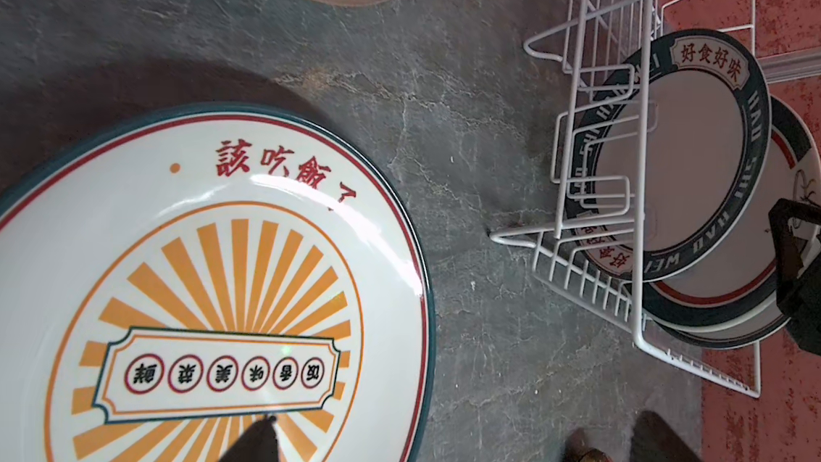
Q1. Looking at the gripper, is the plate seen at (188, 285) off to its left or its right?
A1. Left

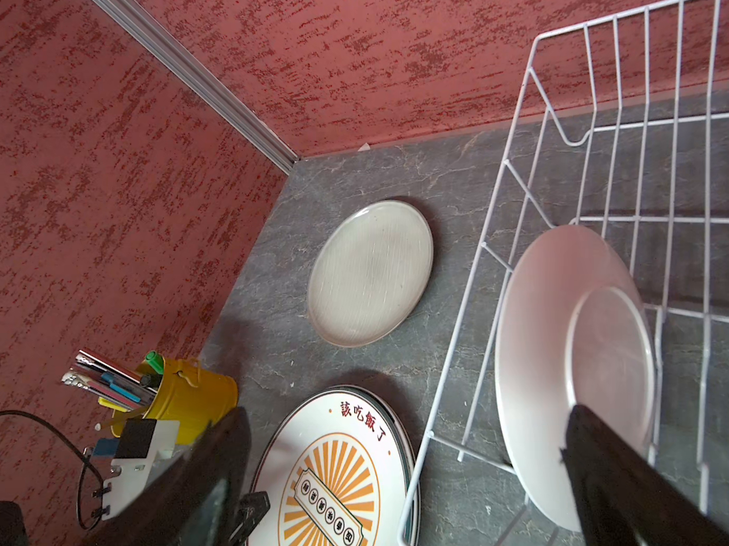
Q2. Looking at the gripper, is the outer plate seen at (374, 259) off to its left or its right?
A2. Left

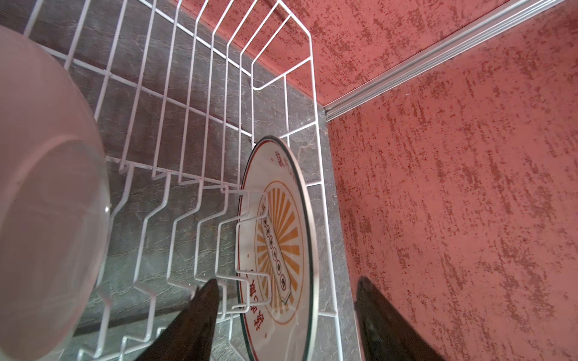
Q3. Looking at the gripper, is the outer plate seen at (275, 239) off to its left or its right?
A3. Left

